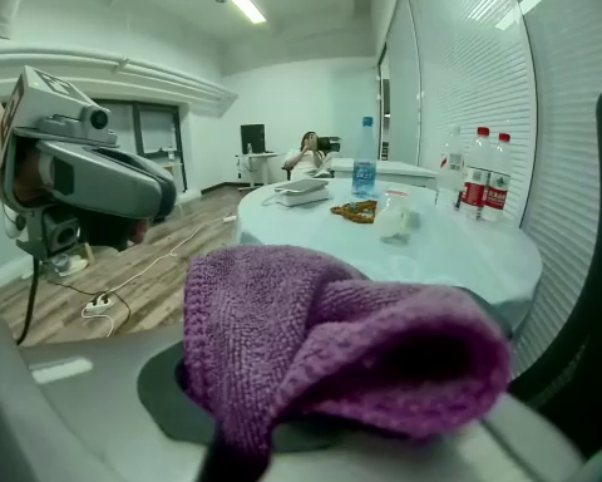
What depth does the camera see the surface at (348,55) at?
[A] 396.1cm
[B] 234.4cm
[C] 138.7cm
B
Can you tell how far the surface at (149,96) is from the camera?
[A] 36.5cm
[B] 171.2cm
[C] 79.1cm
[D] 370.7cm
B
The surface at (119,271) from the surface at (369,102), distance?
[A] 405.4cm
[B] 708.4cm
A
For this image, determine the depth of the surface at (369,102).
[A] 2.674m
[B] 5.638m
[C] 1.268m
A
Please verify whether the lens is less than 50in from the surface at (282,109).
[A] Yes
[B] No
B
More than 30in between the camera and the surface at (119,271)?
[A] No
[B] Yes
B
